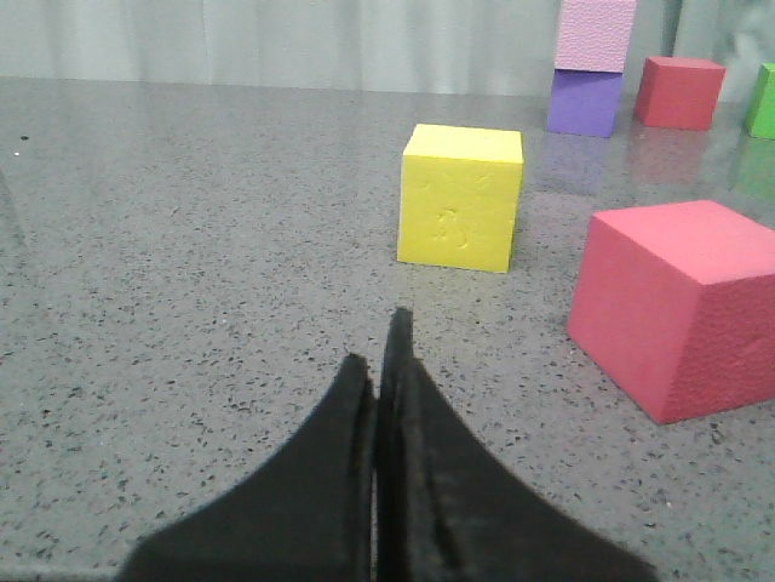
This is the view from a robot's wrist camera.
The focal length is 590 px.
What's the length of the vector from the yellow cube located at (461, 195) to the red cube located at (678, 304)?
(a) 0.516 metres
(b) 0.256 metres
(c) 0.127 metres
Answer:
c
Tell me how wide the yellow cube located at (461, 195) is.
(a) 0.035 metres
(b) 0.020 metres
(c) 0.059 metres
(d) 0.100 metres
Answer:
c
